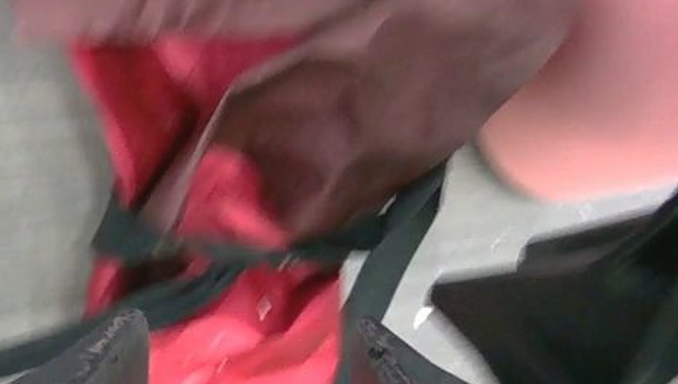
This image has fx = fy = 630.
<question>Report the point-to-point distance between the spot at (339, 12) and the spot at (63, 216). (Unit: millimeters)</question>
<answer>It comes to 155 mm.</answer>
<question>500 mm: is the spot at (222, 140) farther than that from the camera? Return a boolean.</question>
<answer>false</answer>
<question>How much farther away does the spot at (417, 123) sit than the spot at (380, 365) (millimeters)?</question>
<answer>My estimate is 153 mm.</answer>
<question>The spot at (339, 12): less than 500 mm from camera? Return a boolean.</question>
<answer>true</answer>
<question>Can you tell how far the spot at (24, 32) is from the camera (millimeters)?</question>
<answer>Its depth is about 177 mm.</answer>
